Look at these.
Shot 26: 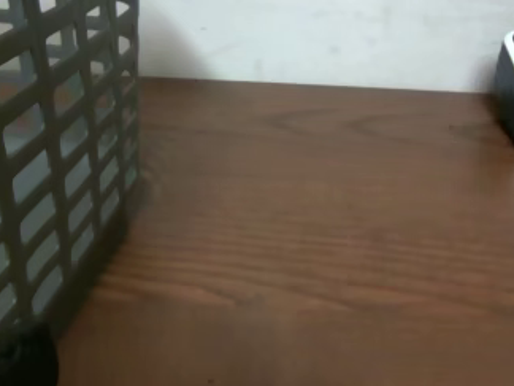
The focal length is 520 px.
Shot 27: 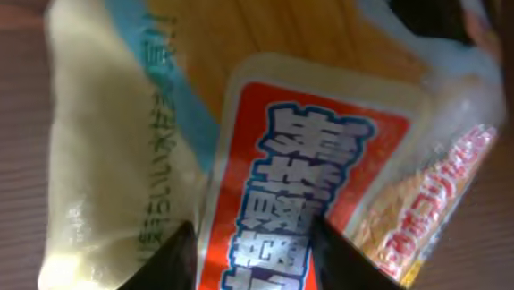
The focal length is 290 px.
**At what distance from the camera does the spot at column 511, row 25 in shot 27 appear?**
The spot at column 511, row 25 in shot 27 sits about 5.0 in away.

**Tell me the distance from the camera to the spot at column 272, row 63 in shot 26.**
Roughly 23.4 in.

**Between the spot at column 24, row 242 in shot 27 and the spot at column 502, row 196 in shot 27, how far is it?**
Close to 8.5 in.

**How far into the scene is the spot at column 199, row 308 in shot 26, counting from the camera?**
Maybe 12.9 in.

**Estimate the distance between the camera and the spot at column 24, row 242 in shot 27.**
It's 4.4 in away.

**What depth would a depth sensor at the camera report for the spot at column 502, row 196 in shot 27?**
Its depth is about 5.8 in.

